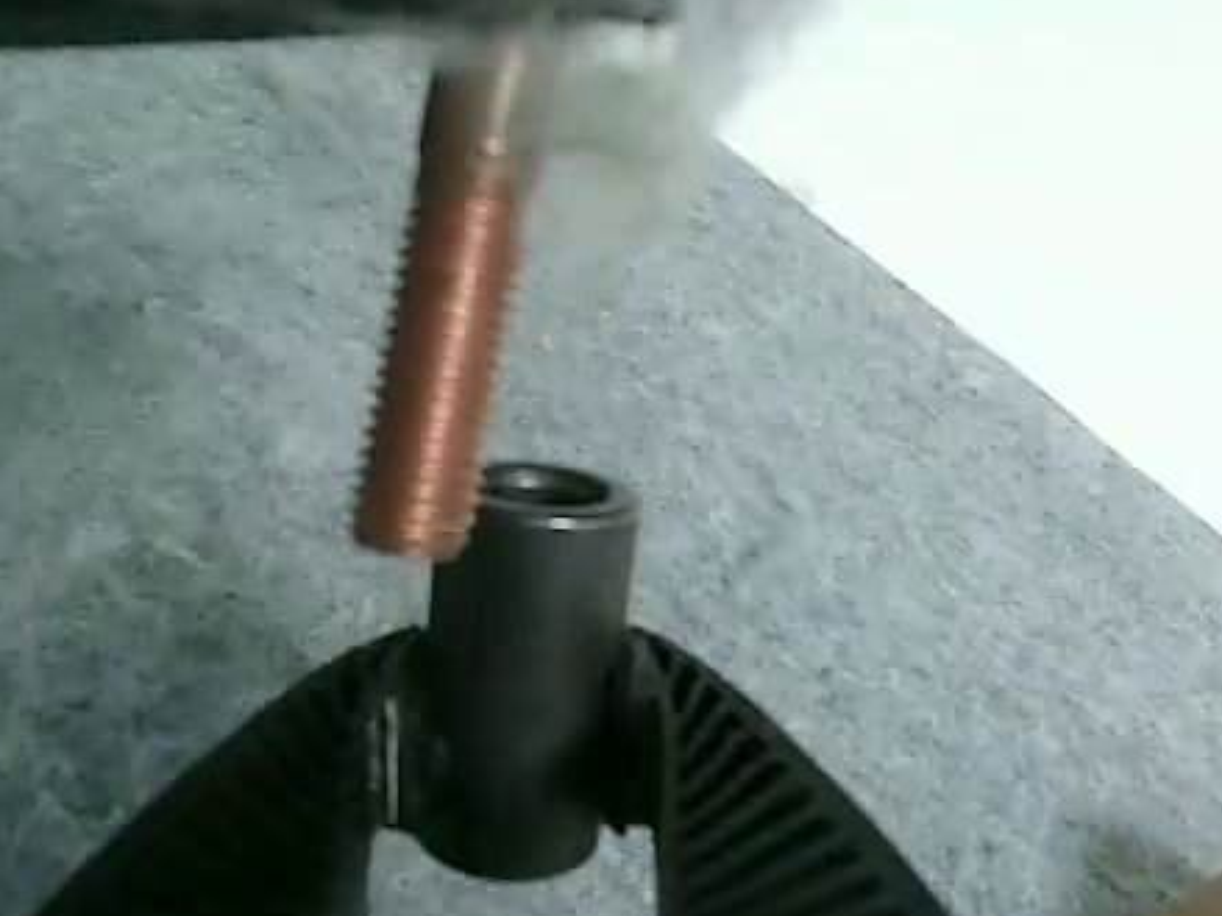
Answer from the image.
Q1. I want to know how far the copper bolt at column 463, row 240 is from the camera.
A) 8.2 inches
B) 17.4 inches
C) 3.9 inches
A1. C)

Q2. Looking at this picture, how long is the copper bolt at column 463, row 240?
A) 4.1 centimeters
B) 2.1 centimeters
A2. A)

